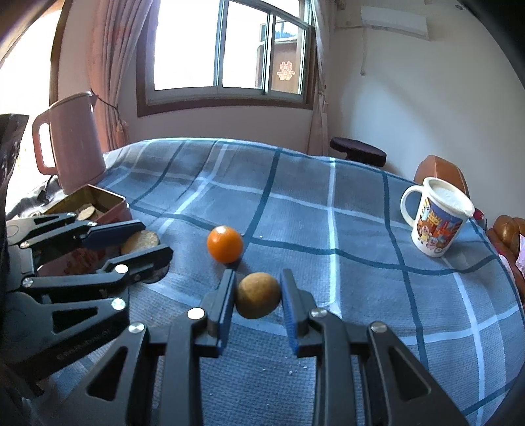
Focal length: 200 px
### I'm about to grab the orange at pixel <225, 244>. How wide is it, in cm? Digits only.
3.6

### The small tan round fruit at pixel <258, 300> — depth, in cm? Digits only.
10.1

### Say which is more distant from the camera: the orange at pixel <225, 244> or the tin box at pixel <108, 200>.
tin box

